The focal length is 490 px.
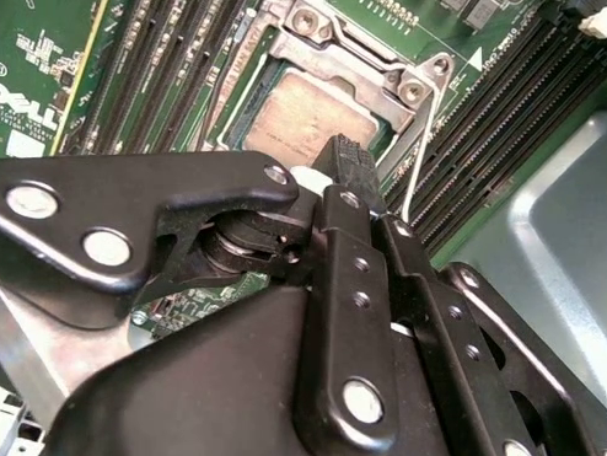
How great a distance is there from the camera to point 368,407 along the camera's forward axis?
0.07 meters

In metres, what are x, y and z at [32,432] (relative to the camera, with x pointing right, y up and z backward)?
(-0.144, -0.109, -0.253)

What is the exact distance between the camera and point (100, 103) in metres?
0.19

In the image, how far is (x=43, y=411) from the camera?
0.07 meters

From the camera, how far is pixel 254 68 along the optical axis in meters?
0.18

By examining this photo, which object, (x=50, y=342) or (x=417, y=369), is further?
(x=417, y=369)

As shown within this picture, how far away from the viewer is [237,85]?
0.19m

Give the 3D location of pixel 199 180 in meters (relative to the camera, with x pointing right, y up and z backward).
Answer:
(-0.021, 0.010, -0.099)

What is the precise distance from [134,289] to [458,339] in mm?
59

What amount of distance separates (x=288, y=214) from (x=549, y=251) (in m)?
0.12

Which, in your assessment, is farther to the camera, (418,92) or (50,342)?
(418,92)

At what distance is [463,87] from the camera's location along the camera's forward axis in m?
0.19

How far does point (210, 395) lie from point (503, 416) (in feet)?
0.16

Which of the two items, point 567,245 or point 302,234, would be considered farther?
point 567,245

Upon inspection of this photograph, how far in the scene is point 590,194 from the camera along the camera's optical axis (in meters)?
0.19

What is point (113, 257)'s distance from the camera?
0.237ft

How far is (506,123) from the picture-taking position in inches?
7.71

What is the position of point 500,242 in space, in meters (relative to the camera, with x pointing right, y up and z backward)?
(0.086, -0.006, -0.210)

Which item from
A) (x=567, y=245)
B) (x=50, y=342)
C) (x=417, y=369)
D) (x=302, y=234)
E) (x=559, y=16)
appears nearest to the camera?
(x=50, y=342)

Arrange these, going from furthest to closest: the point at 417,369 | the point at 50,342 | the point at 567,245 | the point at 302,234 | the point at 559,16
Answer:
the point at 567,245 > the point at 559,16 > the point at 302,234 > the point at 417,369 > the point at 50,342

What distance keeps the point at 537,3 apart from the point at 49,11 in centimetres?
17.2

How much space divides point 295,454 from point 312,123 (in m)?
0.14

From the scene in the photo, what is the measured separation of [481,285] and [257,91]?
0.363 ft
